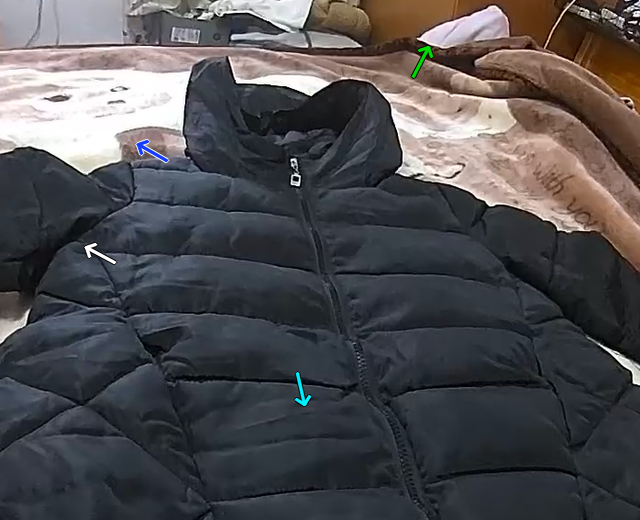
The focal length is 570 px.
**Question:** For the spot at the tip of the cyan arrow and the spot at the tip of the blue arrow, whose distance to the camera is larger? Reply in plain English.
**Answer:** Probably the spot at the tip of the blue arrow.

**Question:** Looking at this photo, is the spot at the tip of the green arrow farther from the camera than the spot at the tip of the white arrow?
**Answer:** Yes.

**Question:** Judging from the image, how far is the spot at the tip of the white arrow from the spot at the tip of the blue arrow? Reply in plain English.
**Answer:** Looks like 30.0 cm.

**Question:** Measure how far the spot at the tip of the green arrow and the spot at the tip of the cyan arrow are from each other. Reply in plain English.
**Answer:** Approximately 126.3 cm.

